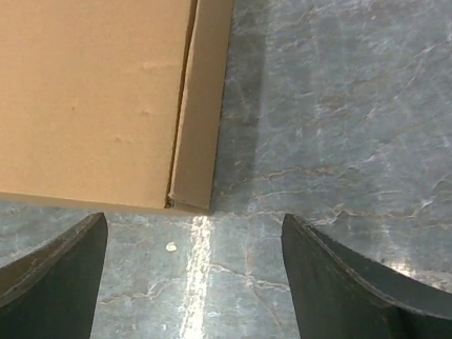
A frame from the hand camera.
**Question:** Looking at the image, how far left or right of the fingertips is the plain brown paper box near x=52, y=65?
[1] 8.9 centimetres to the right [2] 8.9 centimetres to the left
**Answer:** 2

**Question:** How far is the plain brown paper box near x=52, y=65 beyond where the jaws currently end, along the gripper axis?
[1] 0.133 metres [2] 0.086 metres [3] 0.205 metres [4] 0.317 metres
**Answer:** 1

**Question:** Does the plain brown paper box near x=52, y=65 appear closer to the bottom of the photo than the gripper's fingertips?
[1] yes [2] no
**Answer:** 2

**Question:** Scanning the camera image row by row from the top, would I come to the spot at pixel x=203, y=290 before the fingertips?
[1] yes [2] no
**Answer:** 2

